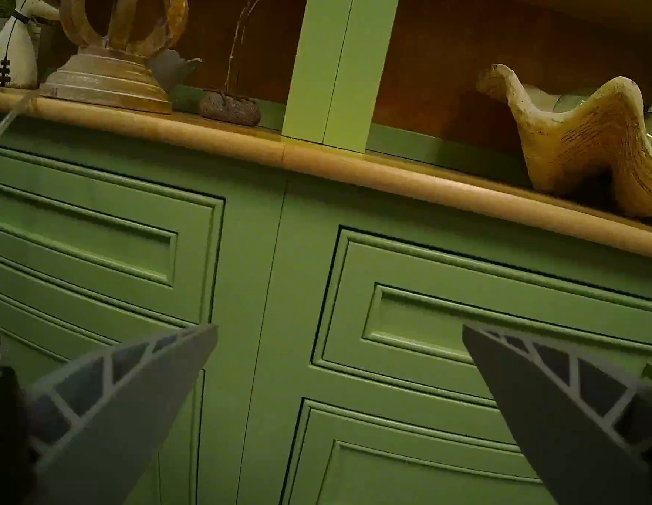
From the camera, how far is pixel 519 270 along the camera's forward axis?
289 mm

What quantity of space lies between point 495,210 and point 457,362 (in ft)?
0.482

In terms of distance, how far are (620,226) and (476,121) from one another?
445 millimetres

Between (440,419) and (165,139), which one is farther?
(440,419)

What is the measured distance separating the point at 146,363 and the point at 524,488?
17.45 inches

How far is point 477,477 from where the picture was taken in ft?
1.171

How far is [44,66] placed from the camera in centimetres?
61.1

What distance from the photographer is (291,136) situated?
0.420 meters

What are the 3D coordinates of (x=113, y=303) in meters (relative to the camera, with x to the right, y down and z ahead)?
(-0.219, 0.054, 0.361)

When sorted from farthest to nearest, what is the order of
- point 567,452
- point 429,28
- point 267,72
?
point 267,72 > point 429,28 > point 567,452

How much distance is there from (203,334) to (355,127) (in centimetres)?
35.2

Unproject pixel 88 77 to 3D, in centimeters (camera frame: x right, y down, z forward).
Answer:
(-23.2, -16.7, 31.6)

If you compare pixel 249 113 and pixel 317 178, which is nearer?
pixel 317 178

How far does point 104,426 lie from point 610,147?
1.811 feet

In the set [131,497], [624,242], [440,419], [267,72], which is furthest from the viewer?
[267,72]

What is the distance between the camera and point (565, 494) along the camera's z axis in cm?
6.2

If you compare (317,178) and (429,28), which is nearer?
(317,178)

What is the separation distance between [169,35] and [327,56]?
176 millimetres

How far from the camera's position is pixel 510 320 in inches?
11.80

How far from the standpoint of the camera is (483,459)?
0.347 m

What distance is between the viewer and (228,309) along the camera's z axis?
34.1 centimetres

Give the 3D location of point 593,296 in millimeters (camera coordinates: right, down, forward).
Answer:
(230, 40, 283)

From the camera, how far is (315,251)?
31.1 centimetres
